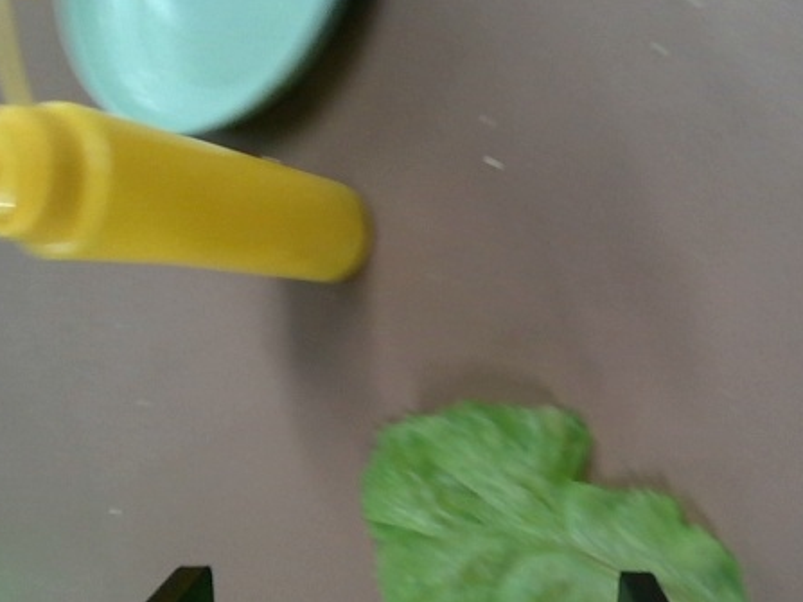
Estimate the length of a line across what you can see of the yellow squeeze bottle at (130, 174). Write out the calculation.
Real size ~ 4.3 cm
Endpoints: (123, 260), (135, 124)
Size in the image = sqrt((135 - 123)**2 + (260 - 124)**2) = 137 px
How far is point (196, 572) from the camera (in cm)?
14.3
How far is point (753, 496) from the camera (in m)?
0.245
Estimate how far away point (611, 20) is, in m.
0.268
